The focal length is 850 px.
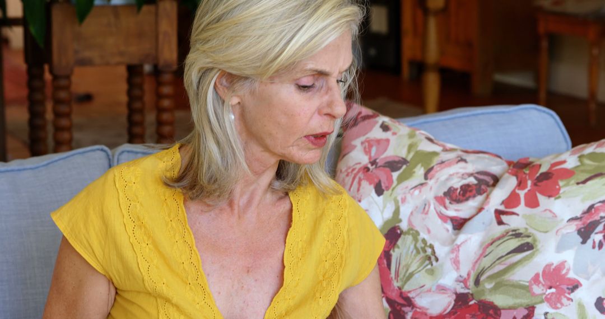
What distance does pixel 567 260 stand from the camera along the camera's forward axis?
138 centimetres

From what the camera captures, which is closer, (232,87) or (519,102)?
(232,87)

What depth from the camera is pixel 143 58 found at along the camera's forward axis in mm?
2664

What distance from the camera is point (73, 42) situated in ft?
8.32

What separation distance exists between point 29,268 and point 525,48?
518 cm

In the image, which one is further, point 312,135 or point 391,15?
point 391,15

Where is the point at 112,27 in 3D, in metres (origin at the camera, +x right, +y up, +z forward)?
(-0.58, 0.40, 2.59)

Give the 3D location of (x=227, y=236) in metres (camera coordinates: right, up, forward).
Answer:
(-0.12, -0.12, 1.36)

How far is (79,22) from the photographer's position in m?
2.43

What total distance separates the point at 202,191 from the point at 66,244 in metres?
0.22

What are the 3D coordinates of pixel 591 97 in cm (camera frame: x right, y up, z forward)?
(170, 37, 500)

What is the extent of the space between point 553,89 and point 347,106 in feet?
15.5

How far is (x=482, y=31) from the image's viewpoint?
5.95 meters

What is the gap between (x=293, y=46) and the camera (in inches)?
46.6

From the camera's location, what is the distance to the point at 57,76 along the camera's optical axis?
2.63 metres

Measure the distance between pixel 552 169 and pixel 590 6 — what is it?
11.9ft

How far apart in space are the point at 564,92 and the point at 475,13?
0.83m

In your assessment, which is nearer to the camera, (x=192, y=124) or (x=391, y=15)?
(x=192, y=124)

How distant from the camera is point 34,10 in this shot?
2.40 metres

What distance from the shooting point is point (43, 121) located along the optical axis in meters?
3.38

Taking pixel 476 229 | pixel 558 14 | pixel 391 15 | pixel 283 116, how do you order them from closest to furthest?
pixel 283 116 → pixel 476 229 → pixel 558 14 → pixel 391 15

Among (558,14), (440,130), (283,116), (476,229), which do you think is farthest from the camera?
(558,14)

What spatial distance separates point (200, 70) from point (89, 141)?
3.61m
